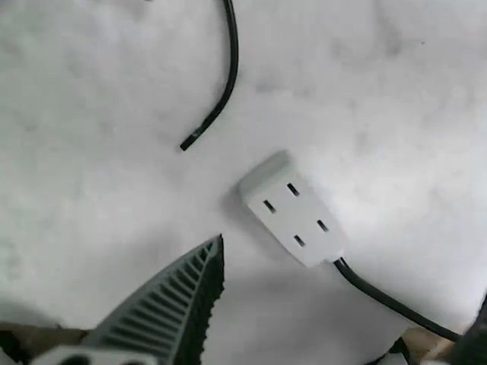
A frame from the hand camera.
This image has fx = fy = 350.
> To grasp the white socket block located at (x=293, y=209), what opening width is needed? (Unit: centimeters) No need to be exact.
~3 cm
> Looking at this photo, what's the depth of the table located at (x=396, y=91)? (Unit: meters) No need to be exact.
~0.14 m
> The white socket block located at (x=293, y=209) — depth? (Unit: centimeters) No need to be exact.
~16 cm
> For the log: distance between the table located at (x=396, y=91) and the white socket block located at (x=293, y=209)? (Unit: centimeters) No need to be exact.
~7 cm
